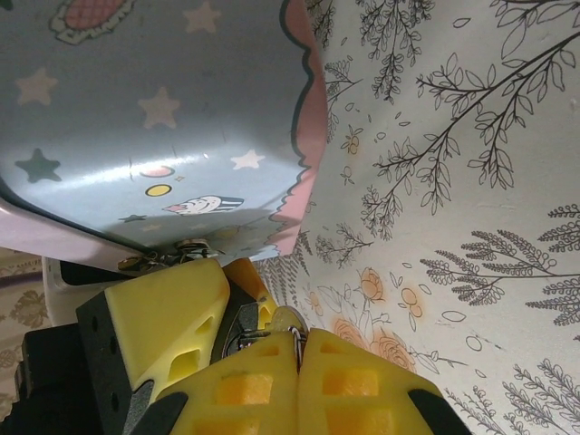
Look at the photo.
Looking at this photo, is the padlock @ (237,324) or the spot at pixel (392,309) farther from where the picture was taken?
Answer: The spot at pixel (392,309) is further away.
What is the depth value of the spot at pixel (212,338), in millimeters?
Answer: Looks like 110 mm.
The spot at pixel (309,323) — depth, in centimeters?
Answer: Estimated at 26.3 cm.
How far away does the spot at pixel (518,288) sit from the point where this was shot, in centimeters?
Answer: About 10.7 cm from the camera.
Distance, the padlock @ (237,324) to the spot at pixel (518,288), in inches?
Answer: Around 3.4 in, point to point.
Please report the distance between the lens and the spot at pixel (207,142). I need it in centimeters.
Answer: Roughly 5.5 cm.
